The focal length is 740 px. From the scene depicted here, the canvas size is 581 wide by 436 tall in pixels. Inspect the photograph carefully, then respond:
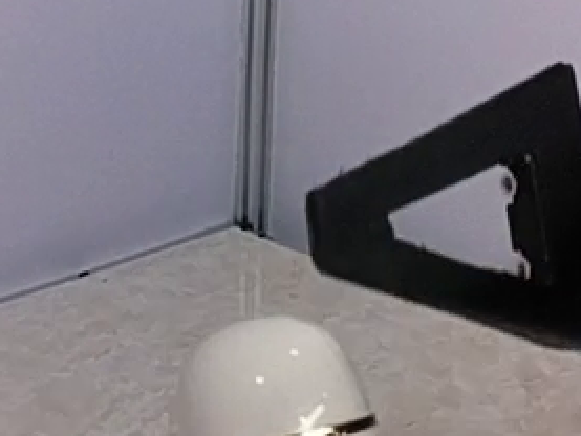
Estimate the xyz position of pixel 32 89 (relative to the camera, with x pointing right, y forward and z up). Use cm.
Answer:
(-24.4, 66.7, 12.1)

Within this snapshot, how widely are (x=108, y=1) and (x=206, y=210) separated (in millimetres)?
289

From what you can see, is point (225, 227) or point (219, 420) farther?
point (225, 227)

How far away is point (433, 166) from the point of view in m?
0.129

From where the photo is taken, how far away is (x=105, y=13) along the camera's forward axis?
2.319ft

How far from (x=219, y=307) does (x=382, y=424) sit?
8.62 inches

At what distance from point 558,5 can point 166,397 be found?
48.0 centimetres

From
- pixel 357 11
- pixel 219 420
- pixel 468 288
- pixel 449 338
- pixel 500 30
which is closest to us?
pixel 219 420

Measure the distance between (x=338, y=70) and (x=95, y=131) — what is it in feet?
0.904

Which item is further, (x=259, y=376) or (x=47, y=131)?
(x=47, y=131)

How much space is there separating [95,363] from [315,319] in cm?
20.1

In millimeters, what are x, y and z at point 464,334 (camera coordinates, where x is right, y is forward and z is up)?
(155, 644, -104)

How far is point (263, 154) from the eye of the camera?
0.910 meters

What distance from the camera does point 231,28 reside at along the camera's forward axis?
2.763 ft

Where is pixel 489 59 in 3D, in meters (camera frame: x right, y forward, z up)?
(0.193, 0.691, 0.153)

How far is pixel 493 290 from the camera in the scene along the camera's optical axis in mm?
131

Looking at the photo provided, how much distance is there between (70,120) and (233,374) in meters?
0.673

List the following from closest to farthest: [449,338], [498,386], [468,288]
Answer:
[468,288] → [498,386] → [449,338]

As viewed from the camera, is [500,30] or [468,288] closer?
[468,288]

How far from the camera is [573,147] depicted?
141mm

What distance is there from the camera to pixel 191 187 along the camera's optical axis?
0.861m

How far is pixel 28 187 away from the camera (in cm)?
69.0

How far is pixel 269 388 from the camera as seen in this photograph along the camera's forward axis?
79mm
